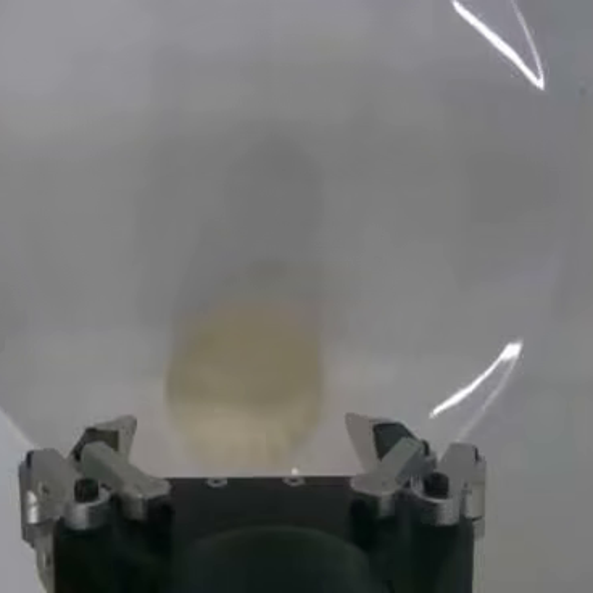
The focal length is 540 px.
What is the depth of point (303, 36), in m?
0.260
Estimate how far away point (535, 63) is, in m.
0.281
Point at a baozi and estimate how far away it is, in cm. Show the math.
Position in the image: (245, 369)
Edges: (244, 300), (244, 464)
Apparent size = 464 - 300 = 164 px
Actual size ≈ 8.9 cm
Distance = focal length × actual size / apparent size = 540 × 8.9 / 164 = 29.3 cm
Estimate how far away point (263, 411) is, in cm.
28.7
